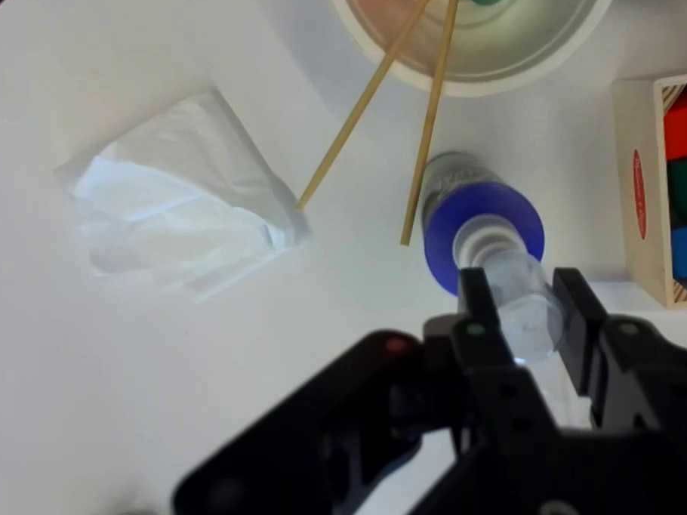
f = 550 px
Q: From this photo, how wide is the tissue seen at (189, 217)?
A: Probably around 13.2cm.
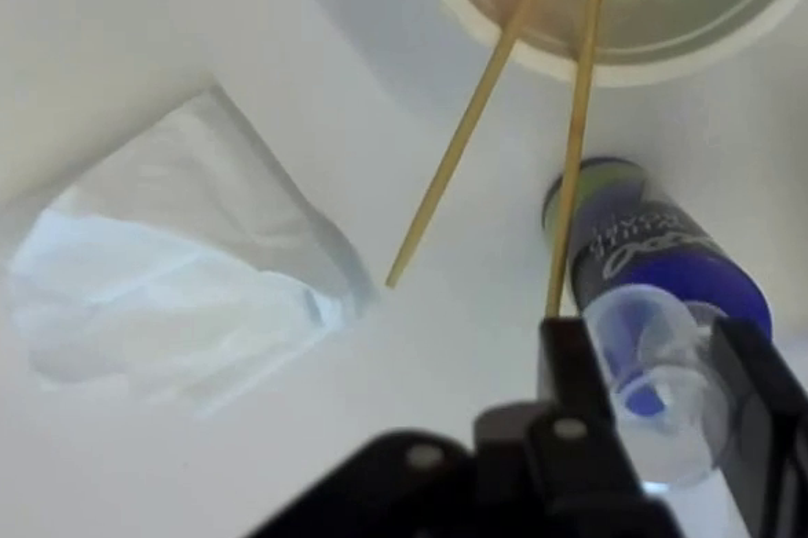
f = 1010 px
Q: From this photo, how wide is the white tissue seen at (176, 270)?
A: Probably around 13.1cm.
